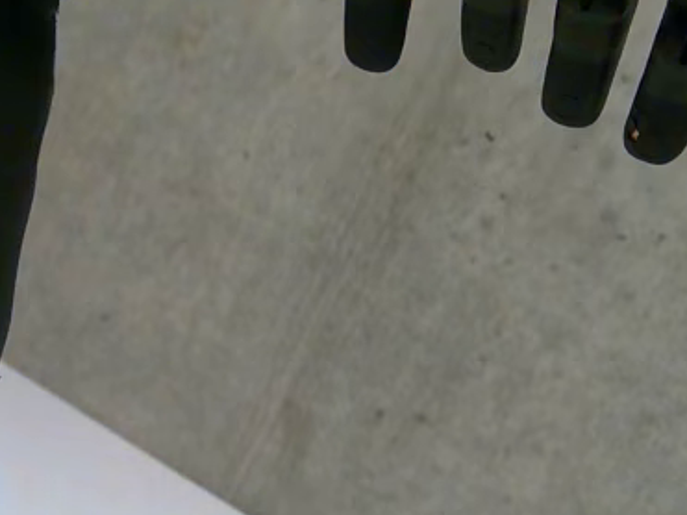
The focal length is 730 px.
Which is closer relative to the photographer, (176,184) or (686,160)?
(686,160)

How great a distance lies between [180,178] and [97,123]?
12.1 centimetres

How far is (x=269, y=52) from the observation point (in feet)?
2.454

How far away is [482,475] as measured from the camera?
643 mm

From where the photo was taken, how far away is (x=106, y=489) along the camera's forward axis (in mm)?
608

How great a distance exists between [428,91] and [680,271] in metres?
0.276

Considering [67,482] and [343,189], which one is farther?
[343,189]

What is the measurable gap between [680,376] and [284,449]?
0.365m

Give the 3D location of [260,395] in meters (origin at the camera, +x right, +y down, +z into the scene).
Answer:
(-0.082, 0.136, 0.713)

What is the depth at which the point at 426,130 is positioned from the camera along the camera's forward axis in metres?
0.693

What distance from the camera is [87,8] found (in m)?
0.818

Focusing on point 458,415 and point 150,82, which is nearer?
point 458,415

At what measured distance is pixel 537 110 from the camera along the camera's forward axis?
0.666 m

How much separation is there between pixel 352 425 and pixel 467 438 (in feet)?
0.357

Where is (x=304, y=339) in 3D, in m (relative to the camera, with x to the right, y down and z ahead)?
(-0.038, 0.080, 0.706)

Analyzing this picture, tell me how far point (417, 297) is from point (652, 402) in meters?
0.224

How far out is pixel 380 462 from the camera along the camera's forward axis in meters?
0.670

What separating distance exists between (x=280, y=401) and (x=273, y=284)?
11.5cm

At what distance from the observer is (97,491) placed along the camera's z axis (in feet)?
1.957

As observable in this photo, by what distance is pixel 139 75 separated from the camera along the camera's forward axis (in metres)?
0.790

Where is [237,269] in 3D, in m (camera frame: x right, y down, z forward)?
(-0.105, 0.013, 0.734)
